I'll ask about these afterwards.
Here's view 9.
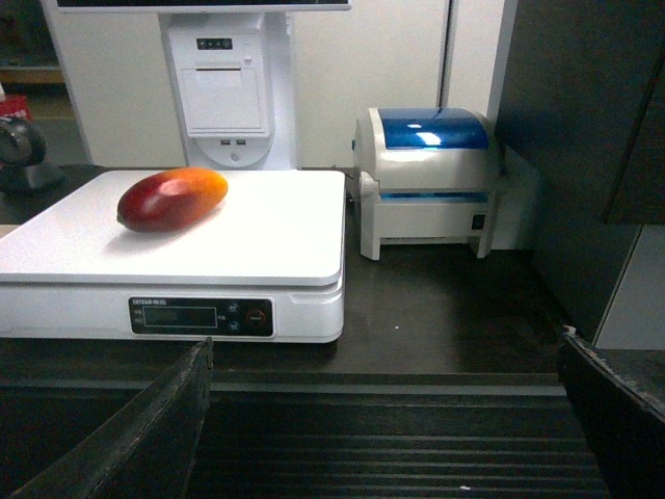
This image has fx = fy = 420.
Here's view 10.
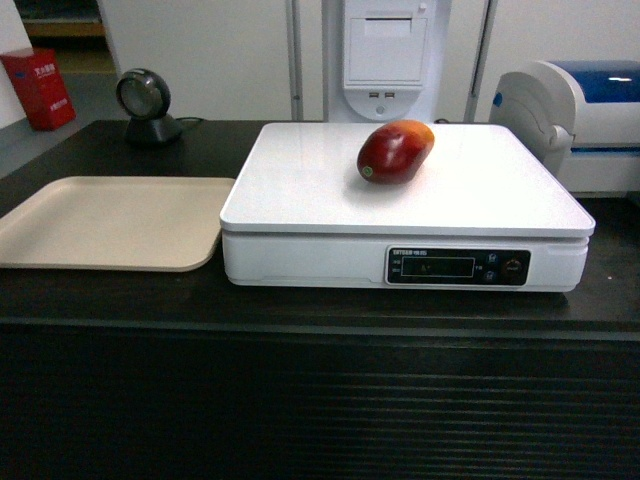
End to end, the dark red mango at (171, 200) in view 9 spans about 112 millimetres.
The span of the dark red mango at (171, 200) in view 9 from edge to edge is 61 millimetres.
